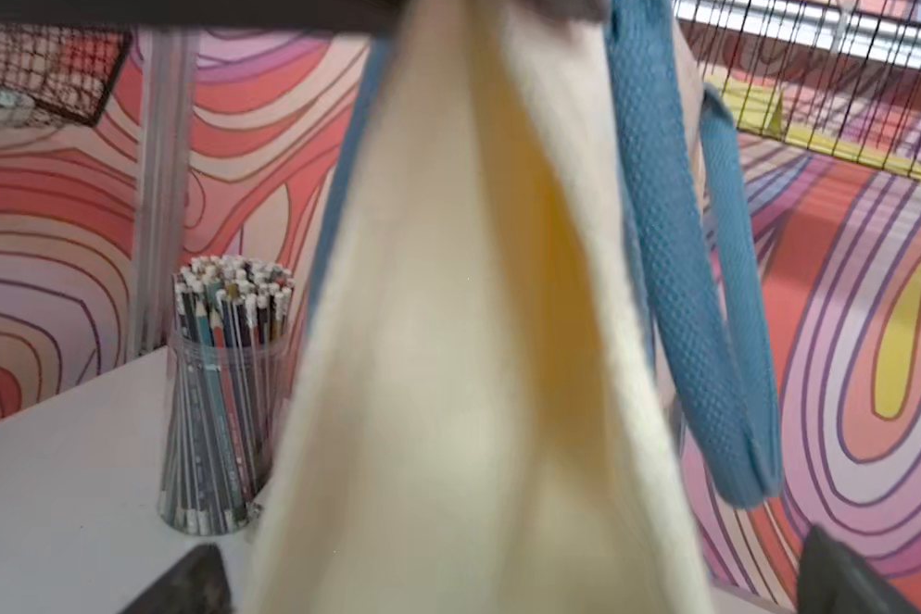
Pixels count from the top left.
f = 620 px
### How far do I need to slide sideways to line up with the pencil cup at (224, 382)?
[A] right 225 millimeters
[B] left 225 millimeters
B

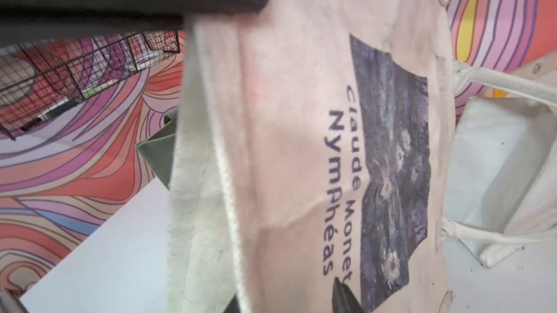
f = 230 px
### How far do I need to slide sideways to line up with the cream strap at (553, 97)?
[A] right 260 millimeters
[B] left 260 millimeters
A

